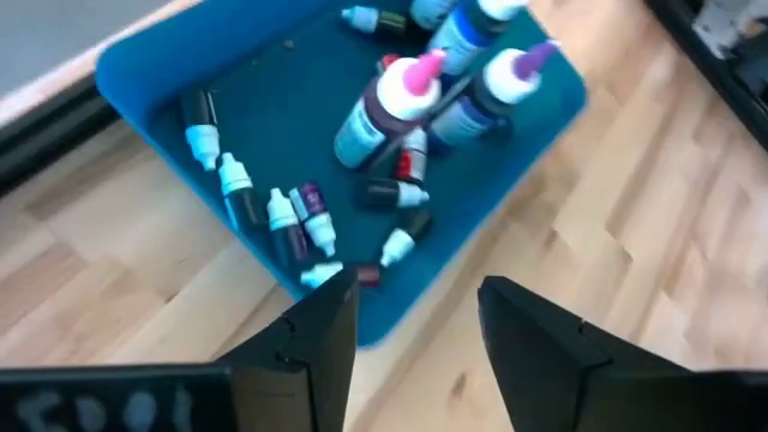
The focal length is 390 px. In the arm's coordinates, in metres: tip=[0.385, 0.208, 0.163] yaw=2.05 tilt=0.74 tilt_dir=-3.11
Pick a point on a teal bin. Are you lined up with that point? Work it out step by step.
Teal bin: at (276, 108)
Spot straight below the gripper: (316, 318)
Error right in the image ≈ -0.037 m
Error up in the image ≈ 0.135 m
Image right, in the arm's axes = (cos(yaw), sin(yaw)) = (cos(2.05), sin(2.05)) = (-0.461, 0.887)
Image up, in the arm's axes = (-sin(yaw), cos(yaw)) = (-0.887, -0.461)
Move = error right × image right + error up × image up = -0.037 × (-0.461, 0.887) + 0.135 × (-0.887, -0.461) = (-0.103, -0.095) m
Goal = tip + move = (0.385, 0.208) + (-0.103, -0.095) = (0.282, 0.113) m
Length of the move = √((-0.103)² + (-0.095)²) = 0.140 m
Lined up (within 0.02 m)? 0.140 ≥ 0.02, so no
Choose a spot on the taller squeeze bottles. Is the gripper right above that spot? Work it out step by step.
Taller squeeze bottles: at (390, 102)
Spot straight below the gripper: (316, 318)
Error right in the image ≈ 0.011 m
Error up in the image ≈ 0.098 m
Image right, in the arm's axes = (cos(yaw), sin(yaw)) = (cos(2.05), sin(2.05)) = (-0.461, 0.887)
Image up, in the arm's axes = (-sin(yaw), cos(yaw)) = (-0.887, -0.461)
Move = error right × image right + error up × image up = 0.011 × (-0.461, 0.887) + 0.098 × (-0.887, -0.461) = (-0.092, -0.035) m
Goal = tip + move = (0.385, 0.208) + (-0.092, -0.035) = (0.293, 0.173) m
Length of the move = √((-0.092)² + (-0.035)²) = 0.098 m
Lined up (within 0.02 m)? 0.098 ≥ 0.02, so no
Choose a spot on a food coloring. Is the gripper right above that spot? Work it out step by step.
Food coloring: at (294, 222)
Spot straight below the gripper: (316, 318)
Error right in the image ≈ -0.022 m
Error up in the image ≈ 0.054 m
Image right, in the arm's axes = (cos(yaw), sin(yaw)) = (cos(2.05), sin(2.05)) = (-0.461, 0.887)
Image up, in the arm's axes = (-sin(yaw), cos(yaw)) = (-0.887, -0.461)
Move = error right × image right + error up × image up = -0.022 × (-0.461, 0.887) + 0.054 × (-0.887, -0.461) = (-0.038, -0.044) m
Goal = tip + move = (0.385, 0.208) + (-0.038, -0.044) = (0.347, 0.164) m
Length of the move = √((-0.038)² + (-0.044)²) = 0.058 m
Lined up (within 0.02 m)? 0.058 ≥ 0.02, so no
